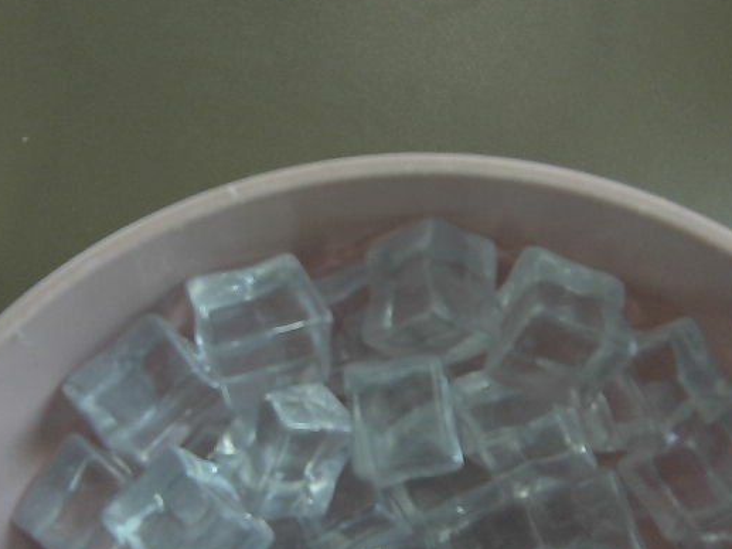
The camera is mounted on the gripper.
Query: Does the point at (238, 269) or the point at (387, 79) sit farther from the camera?
Result: the point at (387, 79)
Query: Say the depth of the point at (213, 416). Report lengths in inches.
Result: 5.2 inches
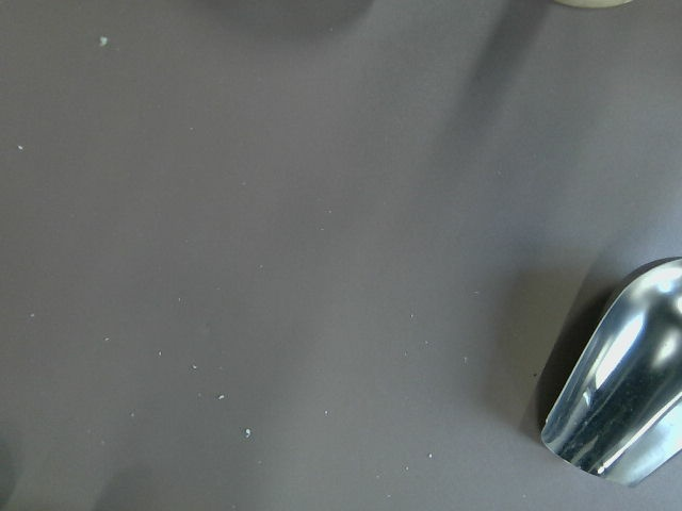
Query: Say the depth of the point at (174, 489). Report lengths in inches.
Result: 11.8 inches
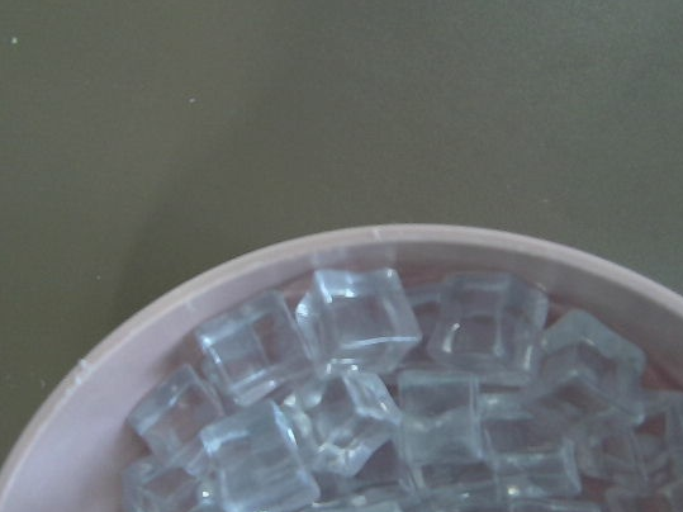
Query: Say the depth of the point at (363, 127). Report lengths in inches.
Result: 8.7 inches
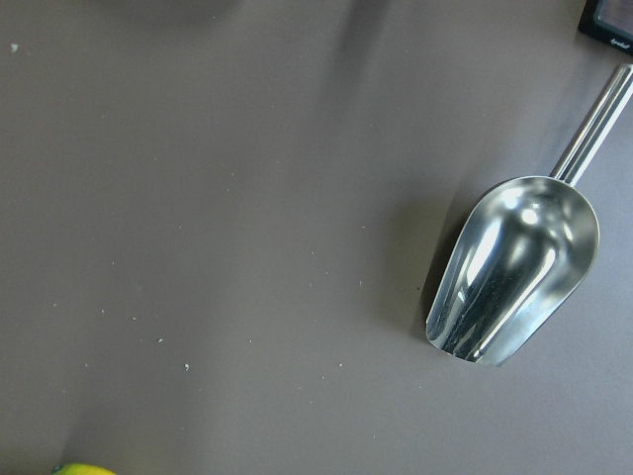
Query: Say the depth of the point at (81, 284). Report lengths in inches.
Result: 12.9 inches
